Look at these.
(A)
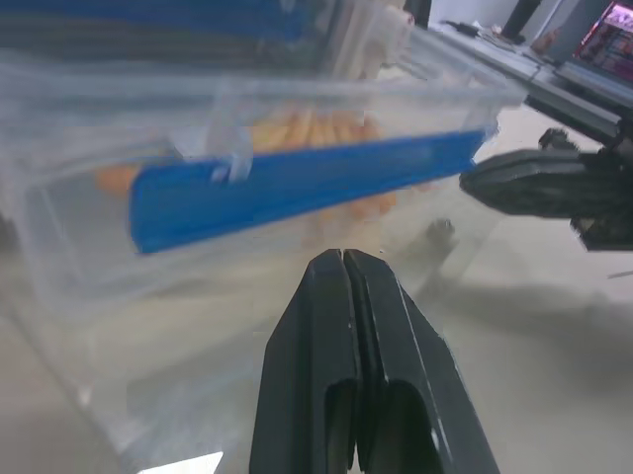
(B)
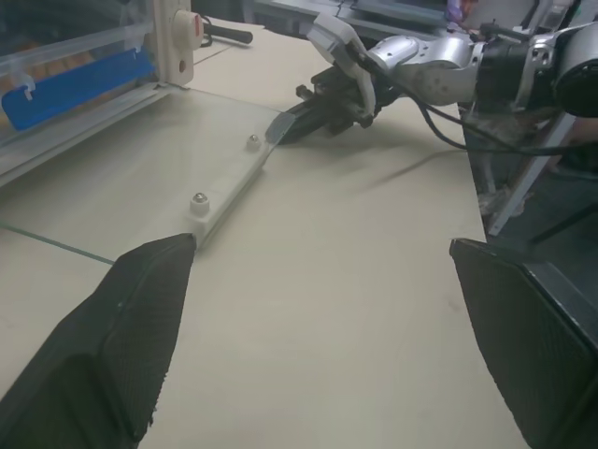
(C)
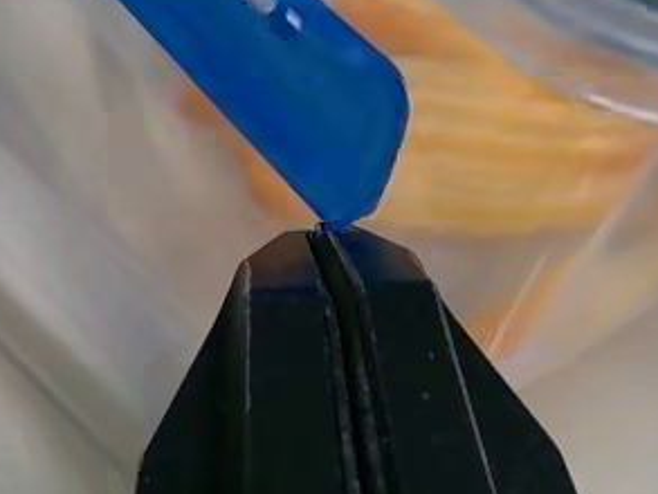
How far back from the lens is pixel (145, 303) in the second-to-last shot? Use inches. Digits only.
2.7
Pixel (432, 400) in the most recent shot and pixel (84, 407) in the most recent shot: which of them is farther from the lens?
pixel (84, 407) in the most recent shot
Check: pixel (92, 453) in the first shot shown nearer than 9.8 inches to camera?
yes
